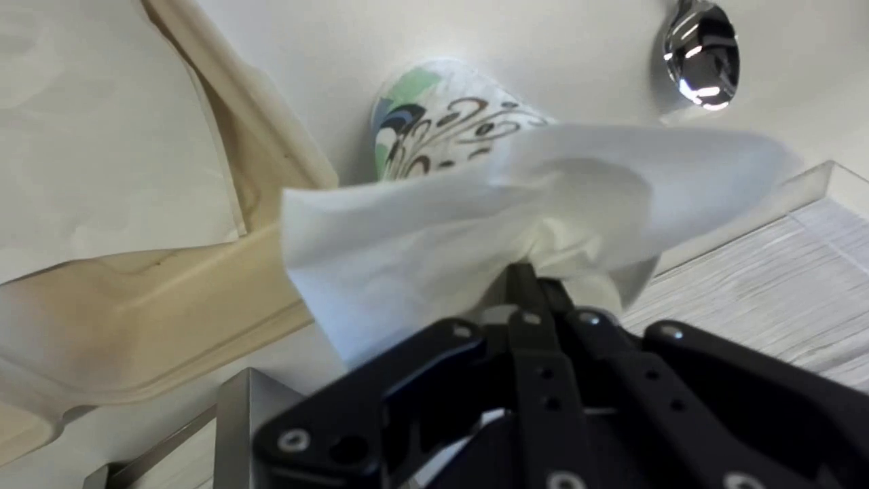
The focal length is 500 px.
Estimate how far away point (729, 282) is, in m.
0.329
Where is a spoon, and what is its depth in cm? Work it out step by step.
Location: (701, 49)
Opposite edges: (663, 55), (738, 55)
Size in pixels = 738 - 663 = 75 px
Physical size ~ 3.5 cm
Depth = focal length * physical size / size in pixels = 500 * 3.5 / 75 = 23.3 cm
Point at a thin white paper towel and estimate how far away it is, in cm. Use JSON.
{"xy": [584, 197], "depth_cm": 15.5}
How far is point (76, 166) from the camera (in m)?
0.195
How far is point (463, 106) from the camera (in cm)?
16.1
